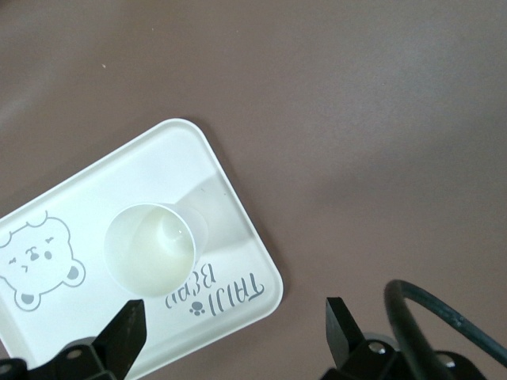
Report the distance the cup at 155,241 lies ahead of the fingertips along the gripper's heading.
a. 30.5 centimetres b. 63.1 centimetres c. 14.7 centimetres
c.
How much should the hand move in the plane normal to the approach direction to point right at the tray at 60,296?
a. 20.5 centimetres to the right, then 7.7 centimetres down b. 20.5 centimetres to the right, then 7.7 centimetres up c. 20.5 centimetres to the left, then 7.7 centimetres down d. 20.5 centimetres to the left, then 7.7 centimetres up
c.
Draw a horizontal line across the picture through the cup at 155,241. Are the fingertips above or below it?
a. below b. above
a.
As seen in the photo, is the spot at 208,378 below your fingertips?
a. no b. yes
b.
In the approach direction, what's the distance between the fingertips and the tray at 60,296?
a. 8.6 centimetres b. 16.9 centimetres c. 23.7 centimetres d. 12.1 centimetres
b.
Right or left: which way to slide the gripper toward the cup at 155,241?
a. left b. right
a.
